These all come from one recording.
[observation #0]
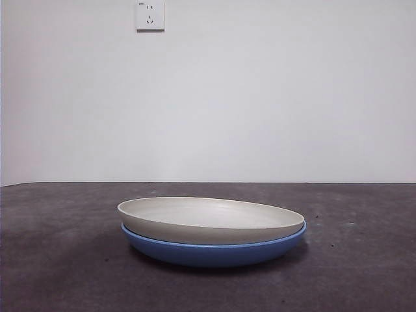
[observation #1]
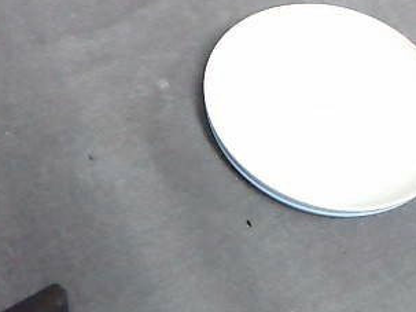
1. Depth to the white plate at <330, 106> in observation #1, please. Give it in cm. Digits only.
50.0
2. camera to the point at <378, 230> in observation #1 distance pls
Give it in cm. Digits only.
45.6
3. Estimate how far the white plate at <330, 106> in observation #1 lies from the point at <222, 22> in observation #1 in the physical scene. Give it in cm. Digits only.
12.1
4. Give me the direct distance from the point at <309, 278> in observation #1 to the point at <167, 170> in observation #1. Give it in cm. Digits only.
13.0
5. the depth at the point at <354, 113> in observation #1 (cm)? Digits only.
49.8
